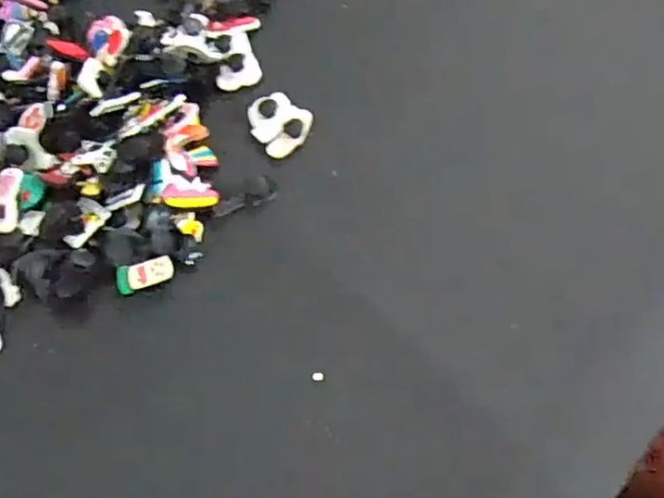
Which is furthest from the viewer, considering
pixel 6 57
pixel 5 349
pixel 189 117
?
pixel 6 57

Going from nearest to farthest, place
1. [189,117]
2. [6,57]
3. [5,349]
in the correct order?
[5,349], [189,117], [6,57]

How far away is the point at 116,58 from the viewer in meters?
0.345

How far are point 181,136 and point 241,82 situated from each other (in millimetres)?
55

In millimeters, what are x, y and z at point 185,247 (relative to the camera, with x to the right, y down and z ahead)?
(-74, -1, 299)

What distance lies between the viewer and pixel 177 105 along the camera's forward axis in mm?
319

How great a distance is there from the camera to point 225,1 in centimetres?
36.4

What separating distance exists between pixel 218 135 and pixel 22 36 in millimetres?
144

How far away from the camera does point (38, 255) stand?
0.303 meters

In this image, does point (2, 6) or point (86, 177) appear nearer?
point (86, 177)

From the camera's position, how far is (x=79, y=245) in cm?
30.0

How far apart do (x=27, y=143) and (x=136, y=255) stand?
0.085m

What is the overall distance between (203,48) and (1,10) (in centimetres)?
13.3

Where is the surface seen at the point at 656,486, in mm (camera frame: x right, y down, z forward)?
(281, 206, 504)

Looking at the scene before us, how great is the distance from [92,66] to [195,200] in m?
0.109

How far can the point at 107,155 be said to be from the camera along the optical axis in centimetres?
31.1

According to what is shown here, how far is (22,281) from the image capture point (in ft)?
0.999

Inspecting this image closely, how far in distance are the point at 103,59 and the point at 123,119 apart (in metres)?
0.052

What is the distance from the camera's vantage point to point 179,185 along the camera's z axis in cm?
30.9

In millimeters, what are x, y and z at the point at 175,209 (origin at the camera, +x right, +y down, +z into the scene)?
(-80, -20, 303)

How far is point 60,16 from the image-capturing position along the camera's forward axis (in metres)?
0.377

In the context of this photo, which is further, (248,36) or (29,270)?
(248,36)

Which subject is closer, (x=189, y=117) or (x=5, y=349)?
(x=5, y=349)
